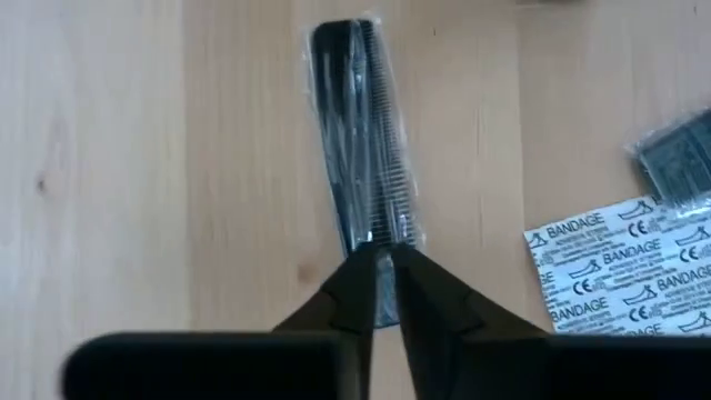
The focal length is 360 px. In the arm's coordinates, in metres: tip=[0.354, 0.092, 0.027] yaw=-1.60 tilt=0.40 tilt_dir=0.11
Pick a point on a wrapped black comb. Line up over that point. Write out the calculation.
Wrapped black comb: at (366, 235)
Spot straight below the gripper: (385, 246)
Gap right in the picture ≈ -0.007 m
Gap up in the picture ≈ 0.005 m
Picture right, in the arm's axes = (cos(yaw), sin(yaw)) = (cos(-1.60), sin(-1.60)) = (-0.029, -1.000)
Picture up, in the arm's axes = (-sin(yaw), cos(yaw)) = (1.000, -0.029)
Move = gap right × picture right + gap up × picture up = -0.007 × (-0.029, -1.000) + 0.005 × (1.000, -0.029) = (0.005, 0.007) m
New position = tip + move = (0.354, 0.092) + (0.005, 0.007) = (0.359, 0.099) m
Distance to move = √(0.005² + 0.007²) = 0.009 m
Lined up to begin with (within 0.02 m)? 0.009 < 0.02, so yes
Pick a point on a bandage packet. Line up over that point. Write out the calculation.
Bandage packet: at (617, 261)
Spot straight below the gripper: (385, 246)
Gap right in the picture ≈ 0.094 m
Gap up in the picture ≈ -0.005 m
Picture right, in the arm's axes = (cos(yaw), sin(yaw)) = (cos(-1.60), sin(-1.60)) = (-0.029, -1.000)
Picture up, in the arm's axes = (-sin(yaw), cos(yaw)) = (1.000, -0.029)
Move = gap right × picture right + gap up × picture up = 0.094 × (-0.029, -1.000) + (-0.005) × (1.000, -0.029) = (-0.008, -0.094) m
New position = tip + move = (0.354, 0.092) + (-0.008, -0.094) = (0.346, -0.002) m
Distance to move = √((-0.008)² + (-0.094)²) = 0.094 m
Lined up to begin with (within 0.02 m)? 0.094 ≥ 0.02, so no
